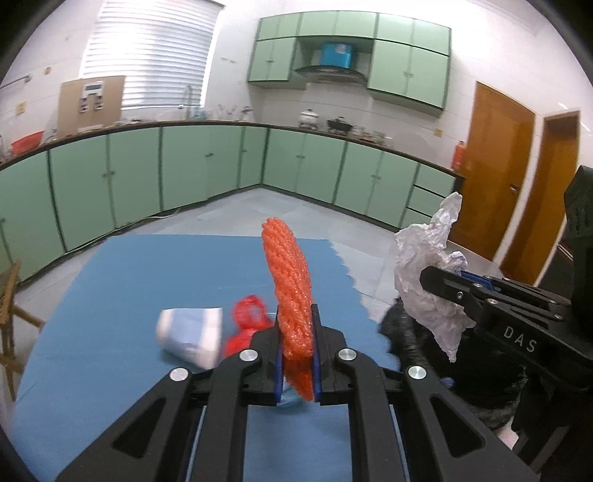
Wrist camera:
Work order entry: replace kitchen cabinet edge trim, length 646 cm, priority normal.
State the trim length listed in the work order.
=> The listed trim length is 646 cm.
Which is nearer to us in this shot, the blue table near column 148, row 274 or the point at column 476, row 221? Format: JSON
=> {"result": "blue table near column 148, row 274"}
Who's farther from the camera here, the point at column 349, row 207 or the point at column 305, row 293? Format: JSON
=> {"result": "point at column 349, row 207"}
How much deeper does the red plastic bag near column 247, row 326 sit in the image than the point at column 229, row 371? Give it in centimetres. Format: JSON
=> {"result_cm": 19}
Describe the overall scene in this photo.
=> A gripper holds a bumpy orange-red object above a blue surface in a kitchen with curved rows of green cabinets. A white-and-blue item and something red lie on the blue surface, while a second black arm marked DAS holds a crumpled, whitish plastic-like item on the right. Wooden doors and a window with blinds are in the background.
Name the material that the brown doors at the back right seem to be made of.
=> Wood
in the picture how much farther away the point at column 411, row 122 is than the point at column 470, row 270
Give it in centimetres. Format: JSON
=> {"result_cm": 27}
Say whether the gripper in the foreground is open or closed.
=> Closed, gripping an orange-red object
